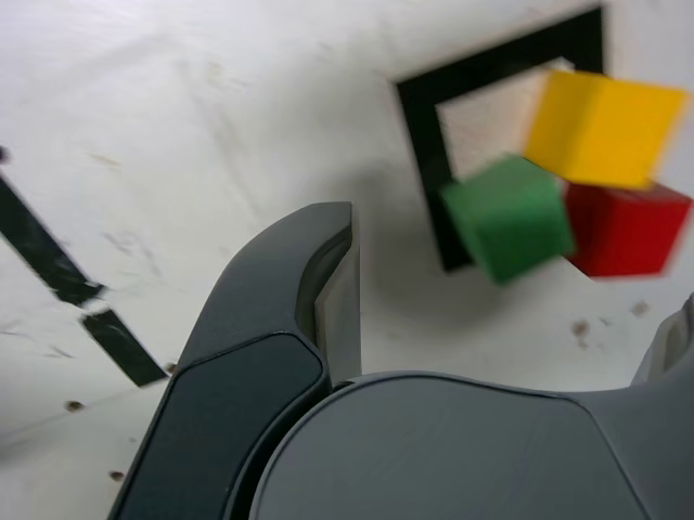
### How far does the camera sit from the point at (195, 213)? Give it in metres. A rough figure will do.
0.20

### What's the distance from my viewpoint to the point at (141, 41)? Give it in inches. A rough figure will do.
6

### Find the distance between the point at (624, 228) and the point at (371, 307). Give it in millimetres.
126

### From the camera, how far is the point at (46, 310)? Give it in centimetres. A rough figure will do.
21

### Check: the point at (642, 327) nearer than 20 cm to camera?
No.

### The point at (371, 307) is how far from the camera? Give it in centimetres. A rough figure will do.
24

